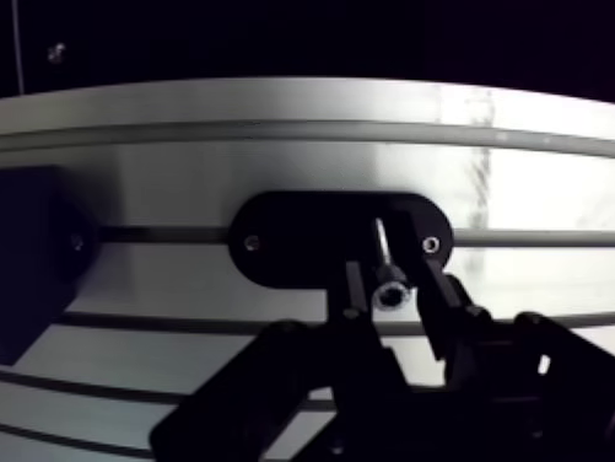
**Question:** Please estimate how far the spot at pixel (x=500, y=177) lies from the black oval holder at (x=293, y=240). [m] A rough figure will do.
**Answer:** 0.10 metres

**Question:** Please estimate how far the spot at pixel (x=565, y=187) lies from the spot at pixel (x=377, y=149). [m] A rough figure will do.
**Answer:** 0.10 metres

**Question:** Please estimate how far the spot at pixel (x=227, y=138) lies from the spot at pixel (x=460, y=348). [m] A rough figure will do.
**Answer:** 0.14 metres

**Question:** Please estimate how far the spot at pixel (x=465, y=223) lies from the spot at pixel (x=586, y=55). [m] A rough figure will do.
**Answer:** 0.11 metres

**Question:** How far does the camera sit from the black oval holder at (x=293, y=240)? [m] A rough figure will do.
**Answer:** 0.21 metres

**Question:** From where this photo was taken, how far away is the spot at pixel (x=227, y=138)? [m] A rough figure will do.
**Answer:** 0.21 metres

